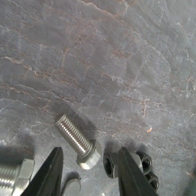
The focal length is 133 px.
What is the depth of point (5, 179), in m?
0.104
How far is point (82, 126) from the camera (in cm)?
13.9
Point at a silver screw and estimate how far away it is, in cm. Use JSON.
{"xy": [75, 139], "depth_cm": 12.3}
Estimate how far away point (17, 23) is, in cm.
11.4
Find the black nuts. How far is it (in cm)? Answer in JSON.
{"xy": [146, 162], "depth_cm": 16.1}
